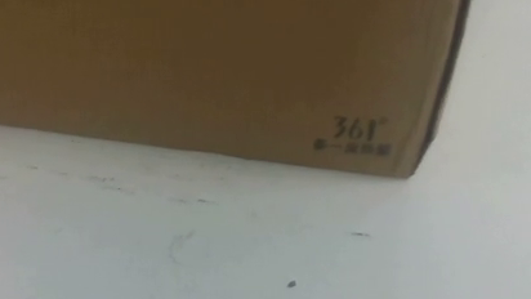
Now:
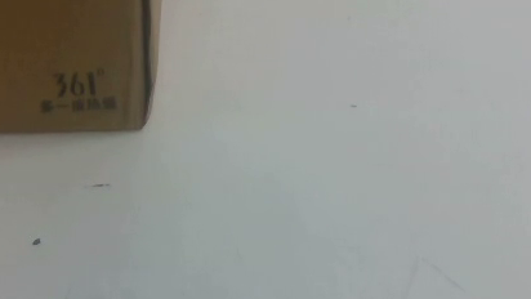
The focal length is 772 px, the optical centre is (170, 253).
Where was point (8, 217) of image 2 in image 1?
[268, 252]
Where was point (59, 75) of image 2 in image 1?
[341, 118]
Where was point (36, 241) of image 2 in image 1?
[291, 283]
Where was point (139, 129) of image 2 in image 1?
[406, 178]
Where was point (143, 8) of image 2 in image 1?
[444, 67]
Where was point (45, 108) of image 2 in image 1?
[318, 146]
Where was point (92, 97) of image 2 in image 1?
[367, 142]
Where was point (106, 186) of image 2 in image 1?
[367, 236]
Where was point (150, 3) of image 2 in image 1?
[452, 62]
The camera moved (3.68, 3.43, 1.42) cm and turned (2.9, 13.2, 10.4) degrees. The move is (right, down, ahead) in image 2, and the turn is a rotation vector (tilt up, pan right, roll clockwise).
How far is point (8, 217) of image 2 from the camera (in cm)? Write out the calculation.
Same point in image 1: (268, 252)
Lens distortion: small
Without the rotation = (268, 252) rotated by (-2.9, -13.2, -10.4) degrees = (92, 290)
Parallax in x = 92 - 8 = 84 px
Pixels from centre = 92 - 170 = -78 px
Depth = (focal length * move right - pixels from centre * move ahead) / parallax = (772 * 3.68 - (-78) * 1.42) / 84 = (2840.96 - (-110.76)) / 84 = 2951.72 / 84 = 35.1 cm
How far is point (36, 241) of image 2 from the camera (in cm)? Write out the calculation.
Same point in image 1: (291, 283)
Lens distortion: small
Without the rotation = (291, 283) rotated by (-2.9, -13.2, -10.4) degrees = (120, 316)
Parallax in x = 120 - 36 = 84 px
Pixels from centre = 120 - 170 = -50 px
Depth = (focal length * move right - pixels from centre * move ahead) / parallax = (772 * 3.68 - (-50) * 1.42) / 84 = (2840.96 - (-71)) / 84 = 2911.96 / 84 = 34.7 cm
